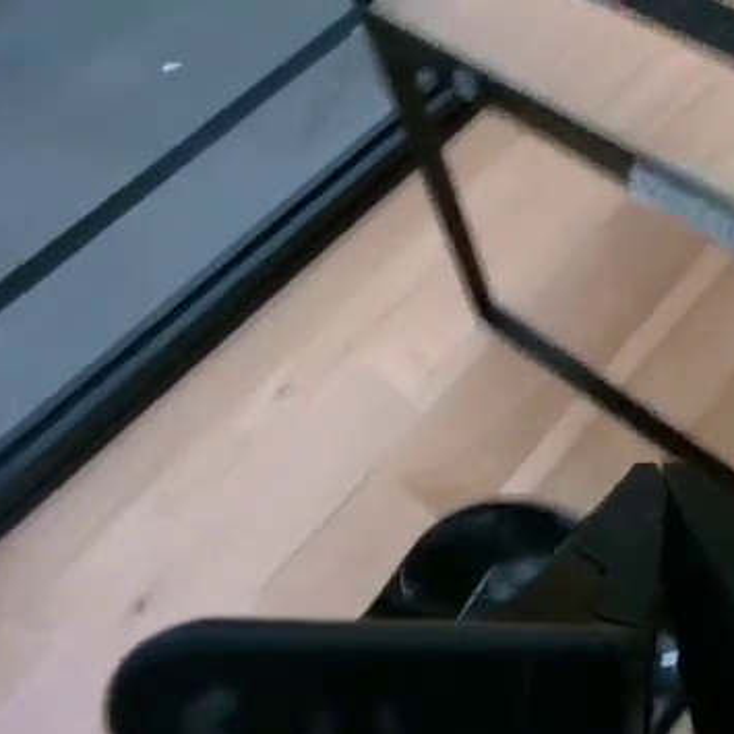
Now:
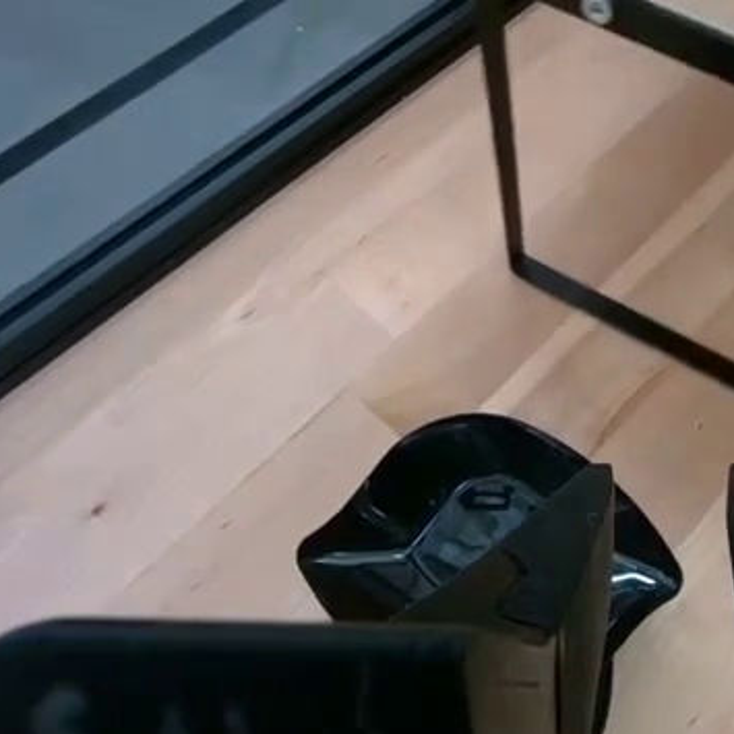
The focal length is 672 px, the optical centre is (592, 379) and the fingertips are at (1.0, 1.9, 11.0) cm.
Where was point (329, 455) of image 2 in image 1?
[368, 535]
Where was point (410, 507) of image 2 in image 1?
[448, 587]
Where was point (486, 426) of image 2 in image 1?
[509, 517]
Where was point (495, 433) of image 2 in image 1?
[517, 523]
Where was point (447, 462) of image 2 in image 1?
[476, 551]
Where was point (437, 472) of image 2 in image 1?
[467, 561]
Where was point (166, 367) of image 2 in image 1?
[206, 449]
